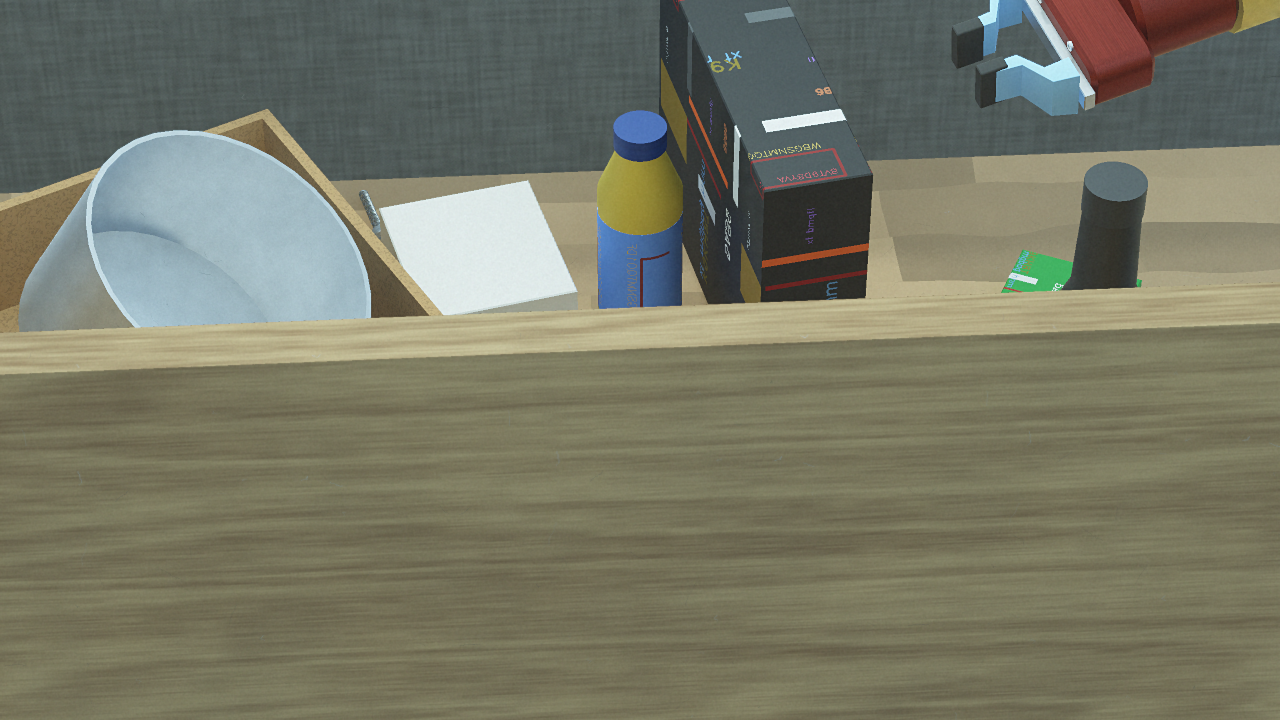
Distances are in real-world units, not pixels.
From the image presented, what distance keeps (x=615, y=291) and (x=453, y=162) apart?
17.93 inches

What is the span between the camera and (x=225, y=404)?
3.438ft

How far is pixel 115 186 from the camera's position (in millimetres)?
1804

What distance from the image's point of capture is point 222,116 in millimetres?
2270

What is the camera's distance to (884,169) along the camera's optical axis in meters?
2.030

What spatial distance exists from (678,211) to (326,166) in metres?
0.516

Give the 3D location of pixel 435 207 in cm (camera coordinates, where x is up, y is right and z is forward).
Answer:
(9.0, -12.0, 192.5)

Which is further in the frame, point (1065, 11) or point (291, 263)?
point (291, 263)

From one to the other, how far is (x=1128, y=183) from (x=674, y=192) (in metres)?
0.370

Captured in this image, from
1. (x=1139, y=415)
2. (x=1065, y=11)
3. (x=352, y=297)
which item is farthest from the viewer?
(x=352, y=297)

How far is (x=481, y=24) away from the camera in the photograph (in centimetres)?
223.2

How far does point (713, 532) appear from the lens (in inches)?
43.31

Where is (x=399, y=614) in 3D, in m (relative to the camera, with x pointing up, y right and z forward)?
(-0.087, -0.082, 1.117)

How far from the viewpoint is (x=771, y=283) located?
70.52 inches

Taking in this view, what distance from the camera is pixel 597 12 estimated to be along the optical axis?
2.231 meters

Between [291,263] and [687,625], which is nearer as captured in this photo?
[687,625]

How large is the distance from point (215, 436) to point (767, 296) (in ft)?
2.529

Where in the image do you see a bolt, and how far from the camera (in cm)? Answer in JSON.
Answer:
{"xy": [371, 212], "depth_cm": 198.5}
